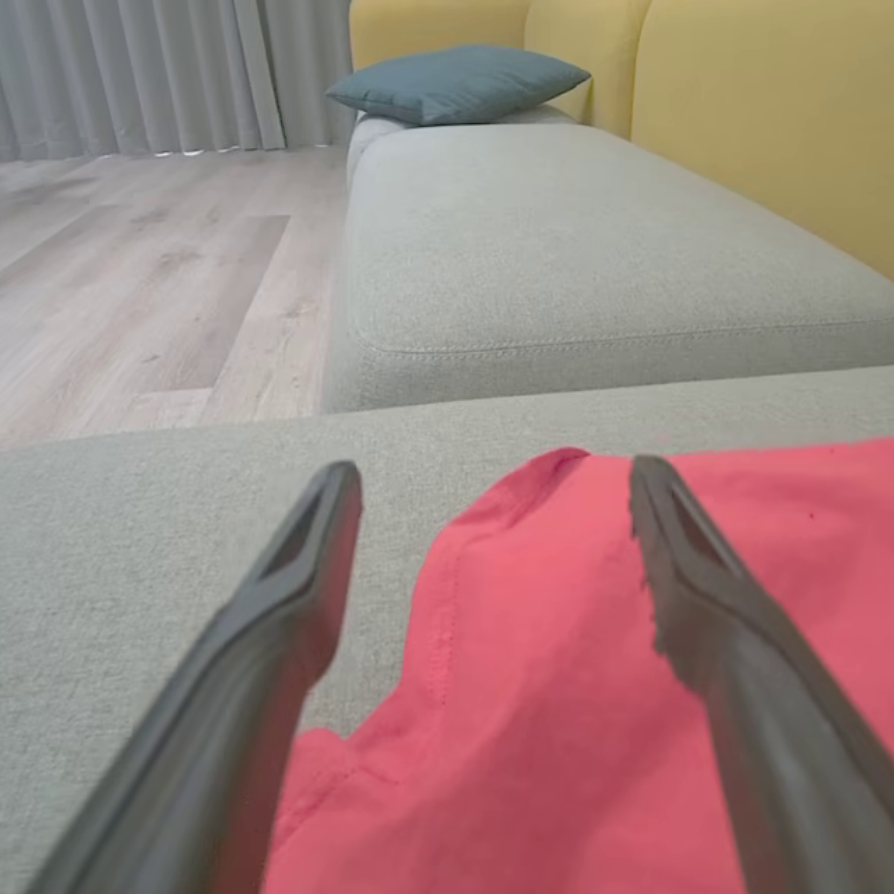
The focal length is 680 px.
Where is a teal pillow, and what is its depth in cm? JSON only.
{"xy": [463, 85], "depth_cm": 151.6}
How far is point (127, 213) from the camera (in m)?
2.32
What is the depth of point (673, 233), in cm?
69.8
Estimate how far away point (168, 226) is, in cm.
215.6
